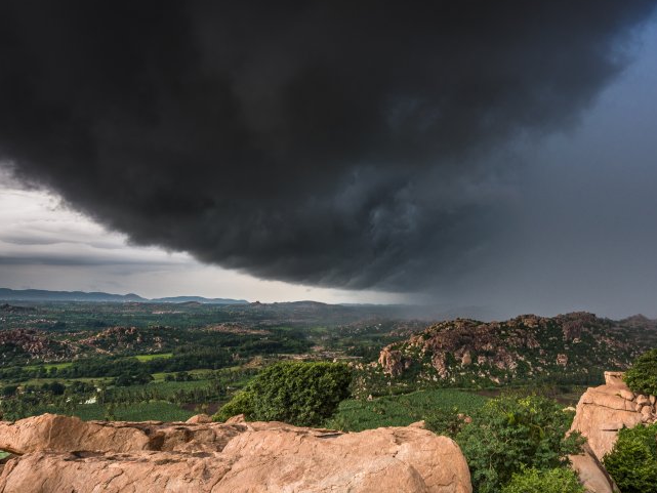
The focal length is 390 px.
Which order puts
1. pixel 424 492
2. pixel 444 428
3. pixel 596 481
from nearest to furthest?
pixel 424 492 → pixel 596 481 → pixel 444 428

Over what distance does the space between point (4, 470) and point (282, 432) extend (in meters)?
13.2

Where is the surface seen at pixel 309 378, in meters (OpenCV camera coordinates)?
(-2.12, 22.38, 70.45)

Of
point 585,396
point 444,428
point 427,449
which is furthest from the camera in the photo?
point 585,396

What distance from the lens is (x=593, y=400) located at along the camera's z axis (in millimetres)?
62829

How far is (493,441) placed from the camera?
29254 millimetres

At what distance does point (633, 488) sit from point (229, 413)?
64532 mm

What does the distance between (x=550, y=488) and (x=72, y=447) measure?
102ft

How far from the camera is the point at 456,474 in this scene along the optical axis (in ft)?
67.3

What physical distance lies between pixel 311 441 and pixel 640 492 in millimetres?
40440

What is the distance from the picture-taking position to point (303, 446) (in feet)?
71.9

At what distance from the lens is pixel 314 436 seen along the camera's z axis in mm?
24105

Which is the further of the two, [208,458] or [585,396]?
[585,396]

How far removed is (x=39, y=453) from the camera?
23.7m

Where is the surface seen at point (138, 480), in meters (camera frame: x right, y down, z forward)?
(-9.07, 11.64, 22.45)

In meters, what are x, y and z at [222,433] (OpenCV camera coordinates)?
(-7.81, 14.83, 34.50)

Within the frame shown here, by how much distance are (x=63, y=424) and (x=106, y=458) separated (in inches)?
334

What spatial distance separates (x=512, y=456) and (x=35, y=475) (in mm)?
29172

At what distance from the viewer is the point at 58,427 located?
30.4 metres

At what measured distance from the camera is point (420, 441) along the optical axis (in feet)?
70.4

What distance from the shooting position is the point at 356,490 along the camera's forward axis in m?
17.3

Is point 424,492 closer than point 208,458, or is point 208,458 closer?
point 424,492
